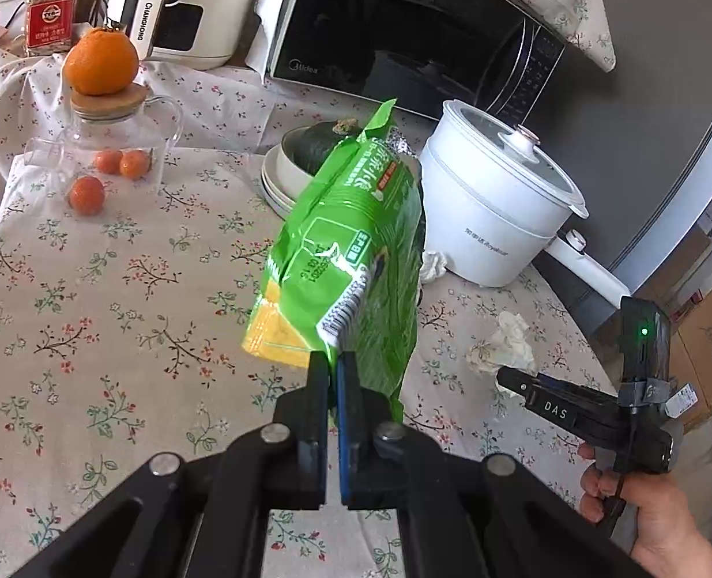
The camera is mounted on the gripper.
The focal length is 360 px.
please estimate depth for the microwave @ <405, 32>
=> 391 mm
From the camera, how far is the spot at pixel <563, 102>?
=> 617 mm
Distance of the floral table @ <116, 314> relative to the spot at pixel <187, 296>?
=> 68 mm
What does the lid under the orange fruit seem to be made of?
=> It seems to be made of wood.
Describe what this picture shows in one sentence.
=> A black gripper holds a green and yellow package over a table with a floral cloth, with a white pot, a microwave, a glass pitcher and some fruit around it, while a hand holds another black device on the right.
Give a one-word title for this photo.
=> Gripping
